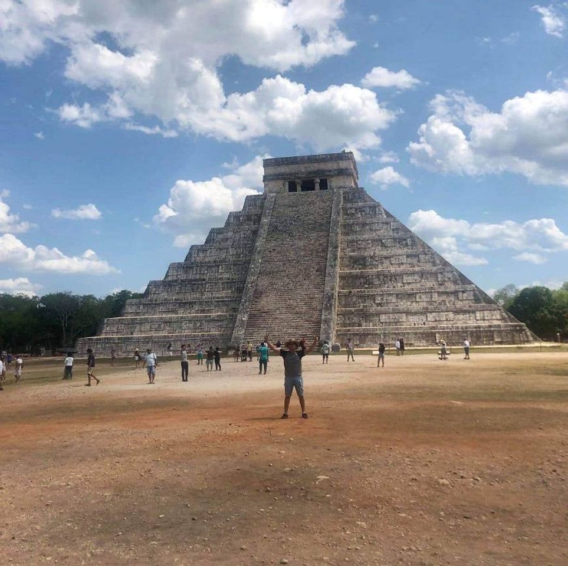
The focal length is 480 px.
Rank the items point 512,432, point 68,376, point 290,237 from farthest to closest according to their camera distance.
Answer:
1. point 290,237
2. point 68,376
3. point 512,432

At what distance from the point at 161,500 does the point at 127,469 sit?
1.14 meters

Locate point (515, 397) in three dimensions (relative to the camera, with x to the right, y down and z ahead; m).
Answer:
(4.63, 2.28, 9.64)

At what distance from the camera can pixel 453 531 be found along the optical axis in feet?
12.3

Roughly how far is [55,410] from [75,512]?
6.64m

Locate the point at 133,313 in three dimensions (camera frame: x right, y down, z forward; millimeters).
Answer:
(-9940, 2000, 31797)

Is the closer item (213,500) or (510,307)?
(213,500)

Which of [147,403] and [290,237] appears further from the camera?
[290,237]

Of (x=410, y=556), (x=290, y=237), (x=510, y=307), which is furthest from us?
(x=510, y=307)

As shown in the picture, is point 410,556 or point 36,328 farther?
point 36,328

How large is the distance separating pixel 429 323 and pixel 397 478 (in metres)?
22.9

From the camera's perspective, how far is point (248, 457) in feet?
18.6

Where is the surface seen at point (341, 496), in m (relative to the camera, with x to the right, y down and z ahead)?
(0.53, 1.97, 4.45)

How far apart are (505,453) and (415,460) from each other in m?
1.14

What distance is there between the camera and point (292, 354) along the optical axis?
822 cm

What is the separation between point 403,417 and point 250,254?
26949 millimetres

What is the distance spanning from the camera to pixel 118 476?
5203mm

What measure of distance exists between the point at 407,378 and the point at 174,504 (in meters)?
10.2

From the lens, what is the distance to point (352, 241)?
109ft

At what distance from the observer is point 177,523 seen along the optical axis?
3.97m

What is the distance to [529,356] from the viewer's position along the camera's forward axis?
1966 centimetres

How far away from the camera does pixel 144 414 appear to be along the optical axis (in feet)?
29.6

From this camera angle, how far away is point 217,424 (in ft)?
25.2
